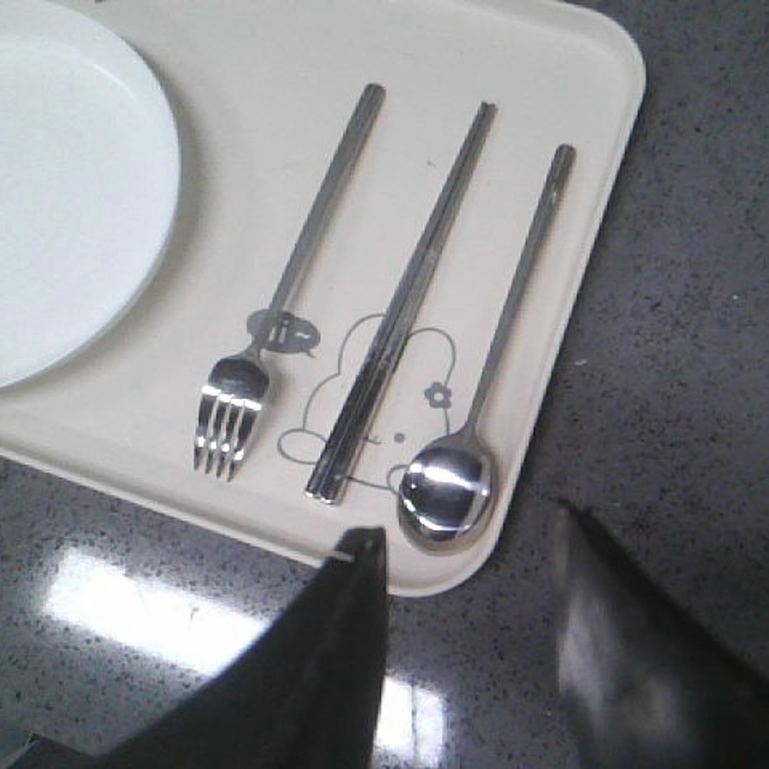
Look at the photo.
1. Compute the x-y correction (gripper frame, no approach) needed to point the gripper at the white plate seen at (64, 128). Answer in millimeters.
left 182 / up 45
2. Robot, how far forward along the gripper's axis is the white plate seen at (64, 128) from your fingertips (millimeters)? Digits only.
272
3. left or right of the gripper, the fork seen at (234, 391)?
left
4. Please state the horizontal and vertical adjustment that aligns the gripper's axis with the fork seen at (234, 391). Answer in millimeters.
left 93 / down 48
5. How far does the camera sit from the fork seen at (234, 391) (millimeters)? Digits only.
312
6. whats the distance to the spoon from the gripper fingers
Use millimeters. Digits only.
190
